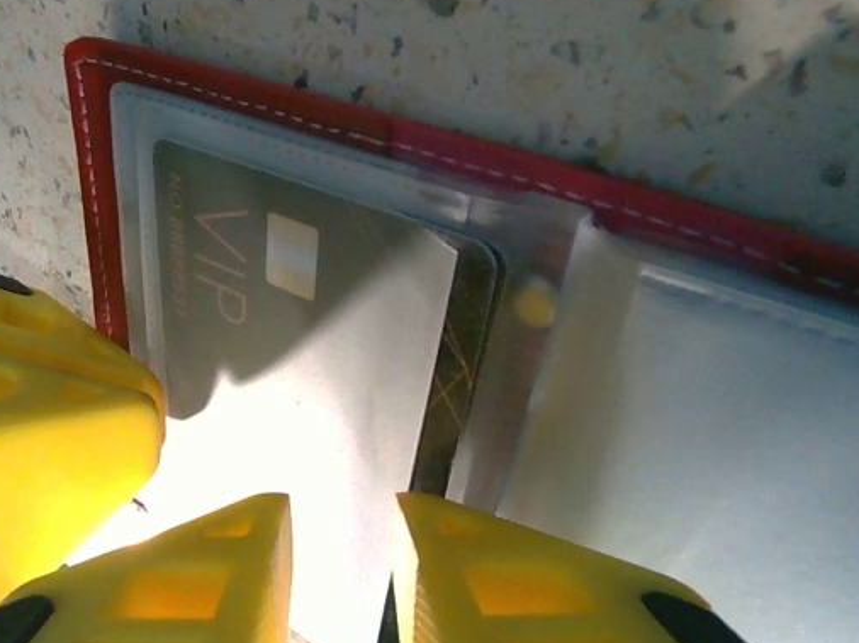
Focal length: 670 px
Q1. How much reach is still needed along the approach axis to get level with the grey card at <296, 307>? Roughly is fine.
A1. Something like 18 mm.

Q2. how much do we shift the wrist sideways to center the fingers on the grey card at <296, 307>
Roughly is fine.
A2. 7 mm left, more or less.

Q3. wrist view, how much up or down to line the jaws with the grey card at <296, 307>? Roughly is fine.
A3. Estimate: 25 mm up.

